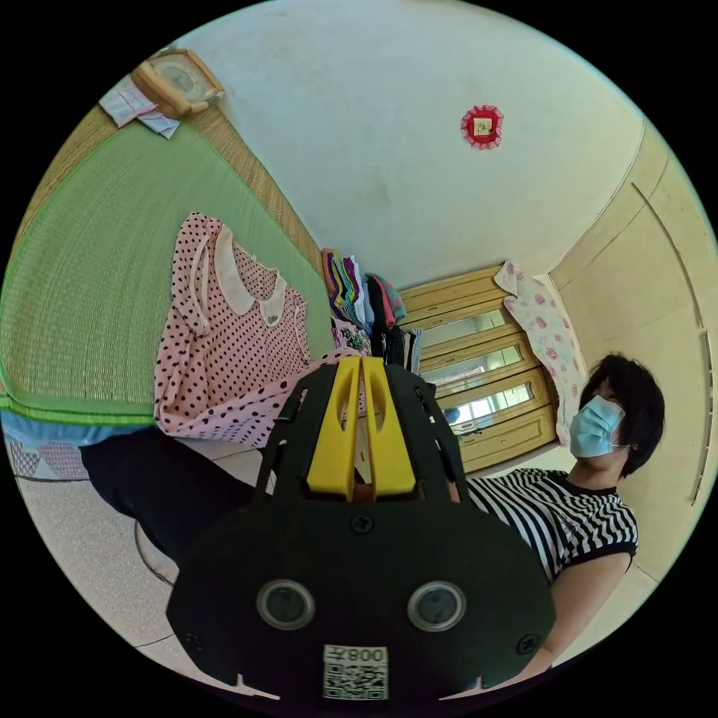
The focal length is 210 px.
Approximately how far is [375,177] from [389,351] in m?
1.507

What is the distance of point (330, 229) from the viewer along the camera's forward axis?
1.494 metres

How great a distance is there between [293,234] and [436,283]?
1.996 metres

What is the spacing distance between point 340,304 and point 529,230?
2.419 m

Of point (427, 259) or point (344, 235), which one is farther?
point (427, 259)

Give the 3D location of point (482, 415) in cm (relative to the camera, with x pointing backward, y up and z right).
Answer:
(-225.6, -57.4, 142.9)

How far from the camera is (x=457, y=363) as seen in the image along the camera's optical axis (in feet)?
7.891

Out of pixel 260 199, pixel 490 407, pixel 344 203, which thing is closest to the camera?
pixel 260 199

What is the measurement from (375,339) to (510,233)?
2028 mm

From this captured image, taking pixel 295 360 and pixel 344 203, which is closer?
pixel 295 360

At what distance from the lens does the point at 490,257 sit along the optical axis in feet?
7.260

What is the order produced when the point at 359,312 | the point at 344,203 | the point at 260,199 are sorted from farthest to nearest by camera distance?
the point at 359,312, the point at 344,203, the point at 260,199

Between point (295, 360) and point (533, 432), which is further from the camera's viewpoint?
point (533, 432)

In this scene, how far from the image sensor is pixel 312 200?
1.179 meters

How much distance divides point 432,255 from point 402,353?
3.846ft

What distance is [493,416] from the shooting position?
2.205m

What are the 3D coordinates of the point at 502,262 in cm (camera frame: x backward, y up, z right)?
(-233.7, 144.2, 193.3)

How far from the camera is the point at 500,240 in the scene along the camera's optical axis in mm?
1893

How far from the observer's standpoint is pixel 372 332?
2171mm

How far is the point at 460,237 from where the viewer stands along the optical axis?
182.4 cm

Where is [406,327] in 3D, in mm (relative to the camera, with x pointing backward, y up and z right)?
(-2522, 489, 537)

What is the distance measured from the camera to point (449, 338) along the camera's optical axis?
8.054 feet

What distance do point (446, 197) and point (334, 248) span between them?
1.066 m
